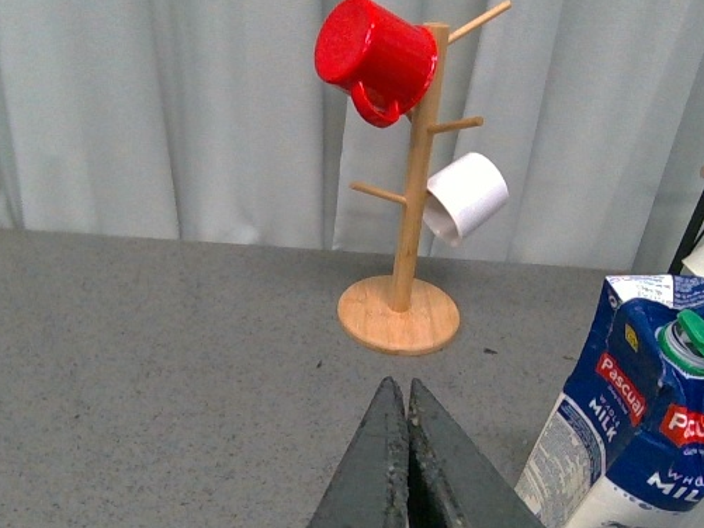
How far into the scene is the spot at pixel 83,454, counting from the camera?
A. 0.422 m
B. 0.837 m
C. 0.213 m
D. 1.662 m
A. 0.422 m
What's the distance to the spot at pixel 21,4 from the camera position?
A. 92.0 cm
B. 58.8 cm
B. 58.8 cm
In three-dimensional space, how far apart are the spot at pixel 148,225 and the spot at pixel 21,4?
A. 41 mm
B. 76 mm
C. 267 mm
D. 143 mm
C. 267 mm
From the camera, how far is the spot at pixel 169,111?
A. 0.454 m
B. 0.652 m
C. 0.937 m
B. 0.652 m
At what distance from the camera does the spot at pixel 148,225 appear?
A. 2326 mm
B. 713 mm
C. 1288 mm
B. 713 mm
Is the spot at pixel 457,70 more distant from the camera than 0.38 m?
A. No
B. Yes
B. Yes
